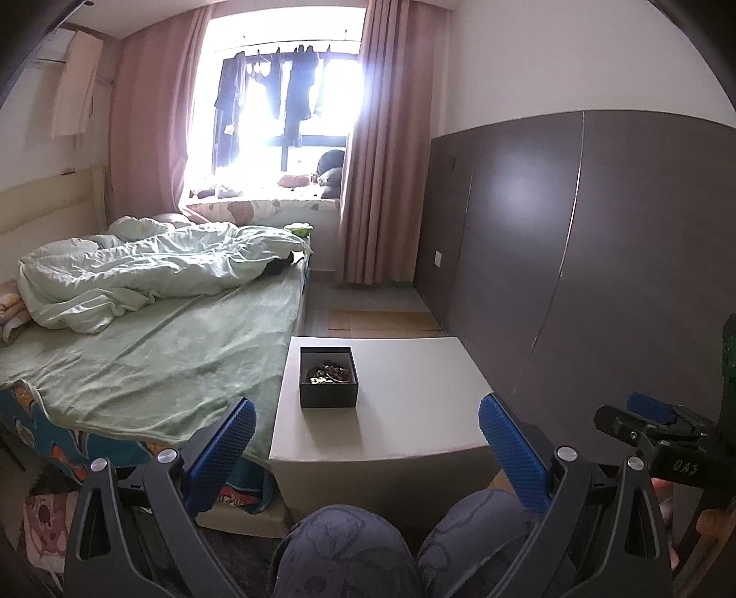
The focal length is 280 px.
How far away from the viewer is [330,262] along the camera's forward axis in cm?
213.7

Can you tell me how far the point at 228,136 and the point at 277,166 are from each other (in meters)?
0.758

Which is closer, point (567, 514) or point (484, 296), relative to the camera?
point (567, 514)

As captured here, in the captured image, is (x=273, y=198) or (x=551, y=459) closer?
(x=551, y=459)

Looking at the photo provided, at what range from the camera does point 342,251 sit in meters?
2.001

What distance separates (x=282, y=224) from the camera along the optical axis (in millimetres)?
1953

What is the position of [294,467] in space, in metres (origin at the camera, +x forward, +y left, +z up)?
(0.388, 0.116, -0.239)

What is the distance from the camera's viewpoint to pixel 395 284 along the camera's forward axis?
231.6 cm

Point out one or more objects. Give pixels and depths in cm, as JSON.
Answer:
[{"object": "low white table", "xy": [414, 405], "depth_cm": 52.5}, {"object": "small black open box", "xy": [328, 377], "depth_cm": 52.3}, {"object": "dark panelled wall", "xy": [598, 258], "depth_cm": 57.7}, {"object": "bed", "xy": [152, 350], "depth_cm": 55.8}]

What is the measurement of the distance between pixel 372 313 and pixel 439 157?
3.812ft

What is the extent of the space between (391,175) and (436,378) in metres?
1.596

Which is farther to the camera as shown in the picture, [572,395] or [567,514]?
[572,395]

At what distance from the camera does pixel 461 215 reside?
142.6 cm

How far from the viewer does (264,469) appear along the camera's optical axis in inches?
16.10

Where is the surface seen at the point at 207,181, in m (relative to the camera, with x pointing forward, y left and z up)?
(2.264, 1.605, 1.327)

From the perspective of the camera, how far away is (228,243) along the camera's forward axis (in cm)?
126.8

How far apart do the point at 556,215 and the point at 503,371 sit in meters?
0.649

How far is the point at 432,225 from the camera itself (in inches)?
72.51
